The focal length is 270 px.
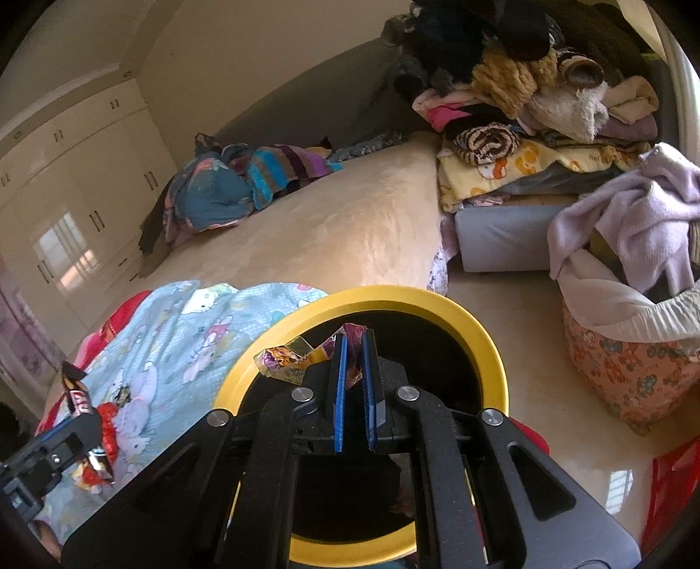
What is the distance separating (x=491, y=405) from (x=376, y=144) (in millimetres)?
1245

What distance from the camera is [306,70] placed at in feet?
4.53

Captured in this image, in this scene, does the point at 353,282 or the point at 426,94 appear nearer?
the point at 353,282

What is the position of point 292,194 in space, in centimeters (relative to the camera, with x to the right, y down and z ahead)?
(-23.9, -34.6, 105.9)

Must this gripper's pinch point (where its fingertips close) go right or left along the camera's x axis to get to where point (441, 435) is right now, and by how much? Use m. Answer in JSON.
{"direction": "right", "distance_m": 0.023}

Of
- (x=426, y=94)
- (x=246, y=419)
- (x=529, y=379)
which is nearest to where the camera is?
(x=246, y=419)

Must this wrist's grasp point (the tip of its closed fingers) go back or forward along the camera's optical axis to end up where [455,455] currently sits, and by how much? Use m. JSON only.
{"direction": "back", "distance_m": 0.077}

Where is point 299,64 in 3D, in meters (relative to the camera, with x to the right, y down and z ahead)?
(-0.342, -1.437, 1.361)

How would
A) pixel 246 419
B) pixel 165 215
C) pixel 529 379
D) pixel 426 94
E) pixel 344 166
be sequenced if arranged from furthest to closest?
pixel 165 215 > pixel 344 166 > pixel 426 94 > pixel 529 379 > pixel 246 419

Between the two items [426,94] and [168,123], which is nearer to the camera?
[426,94]

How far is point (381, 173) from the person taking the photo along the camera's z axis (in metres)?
0.77

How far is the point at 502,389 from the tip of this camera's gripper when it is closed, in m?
0.10

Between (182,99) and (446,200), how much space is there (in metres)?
2.78

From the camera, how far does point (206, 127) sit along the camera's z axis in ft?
6.67

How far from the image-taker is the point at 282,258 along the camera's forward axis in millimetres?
550

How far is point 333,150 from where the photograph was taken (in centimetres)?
144.4

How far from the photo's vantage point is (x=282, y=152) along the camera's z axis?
108.1 centimetres

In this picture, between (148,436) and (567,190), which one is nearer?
(148,436)

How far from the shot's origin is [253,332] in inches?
13.38

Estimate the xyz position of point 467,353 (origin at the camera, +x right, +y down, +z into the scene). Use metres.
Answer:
(0.093, 0.059, 0.193)

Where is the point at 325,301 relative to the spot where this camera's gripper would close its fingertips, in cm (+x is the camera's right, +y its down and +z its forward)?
(-2.9, -1.1, 17.6)

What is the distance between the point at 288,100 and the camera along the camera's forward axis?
4.581 feet

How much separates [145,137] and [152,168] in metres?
0.43

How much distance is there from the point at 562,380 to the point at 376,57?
60.82 inches

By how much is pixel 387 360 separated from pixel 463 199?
31.42 inches

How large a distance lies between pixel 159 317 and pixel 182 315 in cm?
18.9

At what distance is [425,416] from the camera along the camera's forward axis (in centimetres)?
6.7
